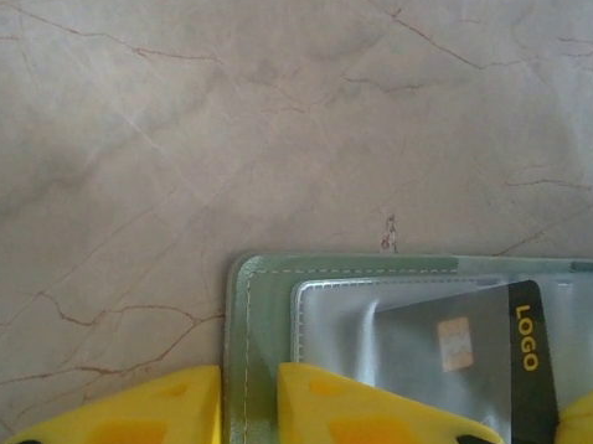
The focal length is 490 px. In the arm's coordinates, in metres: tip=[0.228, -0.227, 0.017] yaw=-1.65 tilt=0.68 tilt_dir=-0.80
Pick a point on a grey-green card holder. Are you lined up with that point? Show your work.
Grey-green card holder: at (263, 303)
Spot straight below the gripper: (247, 389)
Offset right in the image ≈ 0.004 m
Offset up in the image ≈ 0.015 m
Image right, in the arm's axes = (cos(yaw), sin(yaw)) = (cos(-1.65), sin(-1.65)) = (-0.079, -0.997)
Image up, in the arm's axes = (-sin(yaw), cos(yaw)) = (0.997, -0.079)
Move = offset right × image right + offset up × image up = 0.004 × (-0.079, -0.997) + 0.015 × (0.997, -0.079) = (0.015, -0.005) m
Goal = tip + move = (0.228, -0.227) + (0.015, -0.005) = (0.243, -0.232) m
Length of the move = √(0.015² + (-0.005)²) = 0.016 m
Lined up (within 0.02 m)? 0.016 < 0.02, so yes
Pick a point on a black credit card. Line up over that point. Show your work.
Black credit card: at (474, 334)
Spot straight below the gripper: (247, 389)
Offset right in the image ≈ 0.060 m
Offset up in the image ≈ 0.004 m
Image right, in the arm's axes = (cos(yaw), sin(yaw)) = (cos(-1.65), sin(-1.65)) = (-0.079, -0.997)
Image up, in the arm's axes = (-sin(yaw), cos(yaw)) = (0.997, -0.079)
Move = offset right × image right + offset up × image up = 0.060 × (-0.079, -0.997) + 0.004 × (0.997, -0.079) = (-0.001, -0.060) m
Goal = tip + move = (0.228, -0.227) + (-0.001, -0.060) = (0.227, -0.287) m
Length of the move = √((-0.001)² + (-0.060)²) = 0.060 m
Already lined up (within 0.02 m)? 0.060 ≥ 0.02, so no
